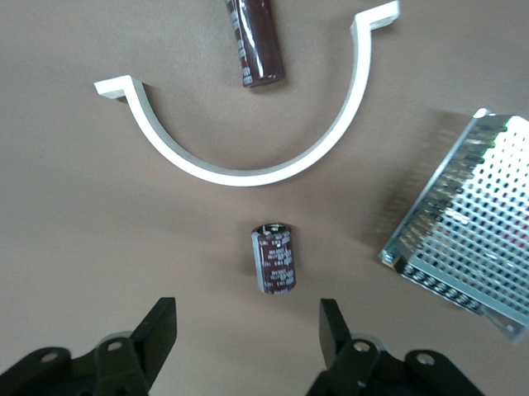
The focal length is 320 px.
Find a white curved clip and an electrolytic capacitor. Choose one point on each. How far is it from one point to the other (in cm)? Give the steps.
White curved clip: at (378, 16), depth ~ 18.8 cm
Electrolytic capacitor: at (270, 238), depth ~ 22.9 cm
Gap in the image plane ~ 15.0 cm
Depth gap = 22.9 - 18.8 = 4.1 cm
Distance = sqrt(gap in the image plane**2 + depth gap**2) = sqrt(15.0**2 + 4.1**2) = 15.6 cm
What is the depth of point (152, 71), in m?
0.23
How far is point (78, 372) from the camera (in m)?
0.10
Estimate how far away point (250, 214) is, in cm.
25.2
